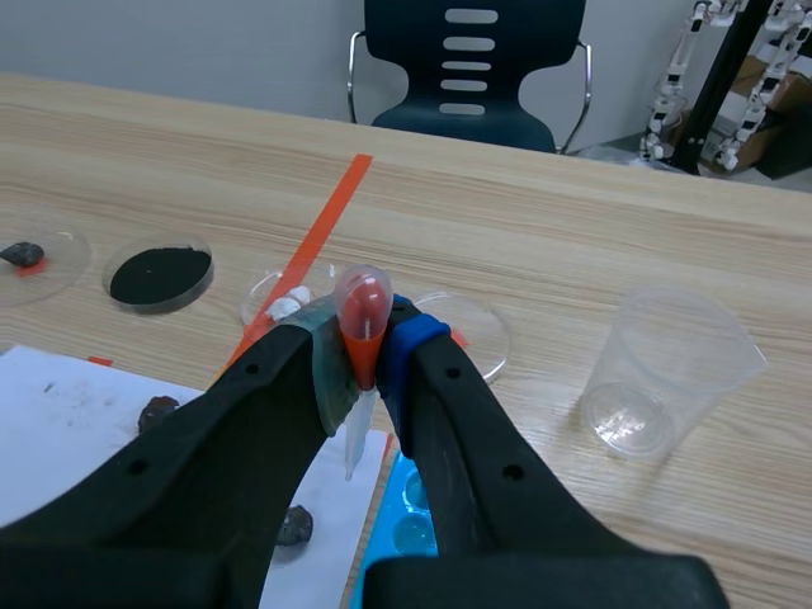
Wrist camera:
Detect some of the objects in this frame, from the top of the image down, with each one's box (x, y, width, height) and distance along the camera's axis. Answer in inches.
1. dark blue chair: [348, 0, 243, 154]; 43.4 in
2. cardboard box: [731, 56, 81, 58]; 61.1 in
3. cardboard box: [670, 93, 113, 81]; 64.6 in
4. red tape strip: [216, 155, 157, 223]; 17.3 in
5. clear petri dish: [0, 206, 91, 101]; 17.3 in
6. clear petri dish: [103, 233, 111, 82]; 16.6 in
7. black rock: [0, 241, 44, 27]; 16.6 in
8. black powder: [109, 247, 103, 63]; 16.6 in
9. clear petri dish: [240, 263, 100, 63]; 16.8 in
10. white cotton piece: [285, 285, 27, 21]; 15.7 in
11. clear plastic cup: [580, 287, 186, 171]; 11.5 in
12. clear petri dish: [414, 292, 96, 91]; 15.3 in
13. white cotton piece: [266, 297, 36, 25]; 15.2 in
14. white paper sheet: [0, 346, 386, 263]; 13.1 in
15. black rock: [138, 396, 41, 38]; 12.7 in
16. blue plastic tray: [350, 450, 86, 159]; 8.9 in
17. black rock: [275, 506, 38, 40]; 11.0 in

